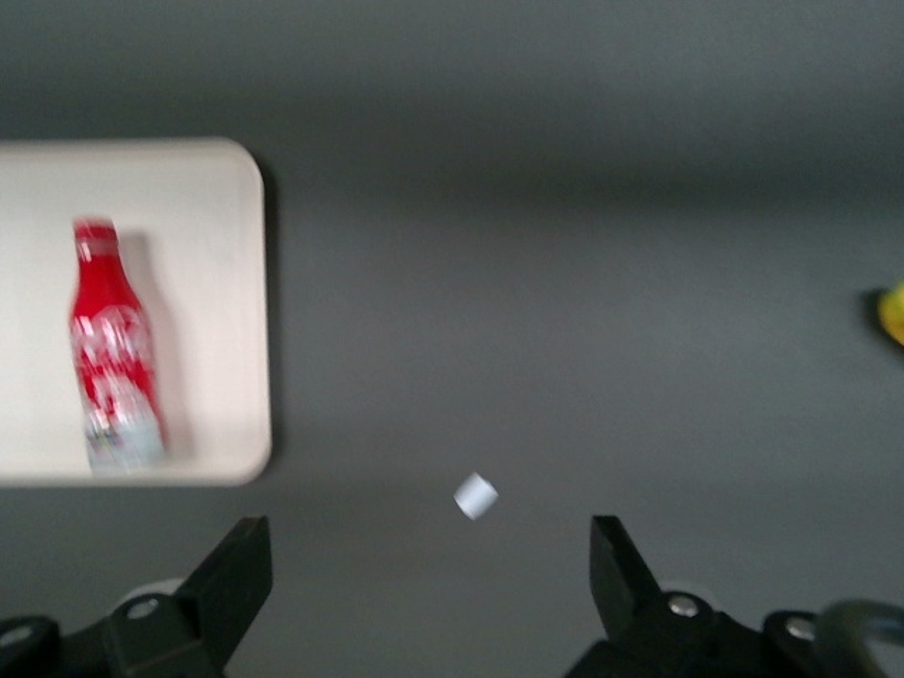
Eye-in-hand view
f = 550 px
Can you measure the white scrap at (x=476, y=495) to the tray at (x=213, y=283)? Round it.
Roughly 27 cm.
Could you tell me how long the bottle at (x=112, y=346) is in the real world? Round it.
Roughly 19 cm.
